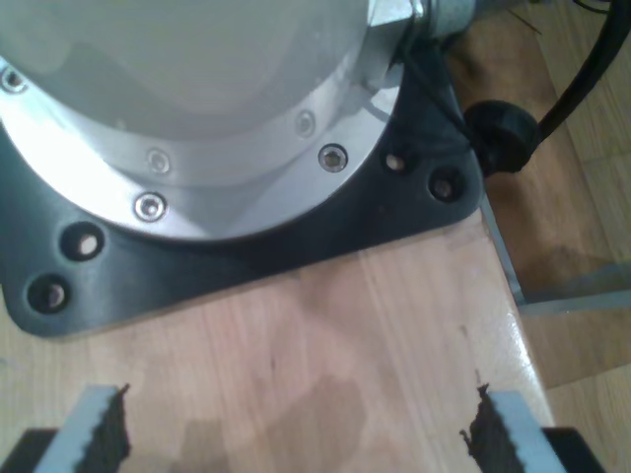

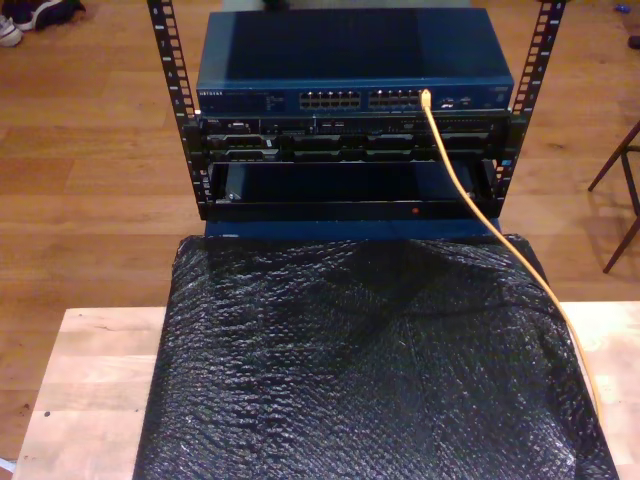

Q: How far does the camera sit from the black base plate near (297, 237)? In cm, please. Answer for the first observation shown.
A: The black base plate near (297, 237) sits about 18.5 centimeters away.
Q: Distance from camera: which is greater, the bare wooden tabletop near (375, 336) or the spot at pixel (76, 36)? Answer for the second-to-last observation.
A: That's the bare wooden tabletop near (375, 336).
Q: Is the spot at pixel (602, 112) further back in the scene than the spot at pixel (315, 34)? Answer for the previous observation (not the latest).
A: yep
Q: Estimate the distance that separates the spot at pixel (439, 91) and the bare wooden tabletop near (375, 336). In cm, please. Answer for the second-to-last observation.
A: Best guess: 8.1 centimeters.
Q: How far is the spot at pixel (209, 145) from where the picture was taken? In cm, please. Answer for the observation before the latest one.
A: About 14.8 centimeters from the camera.
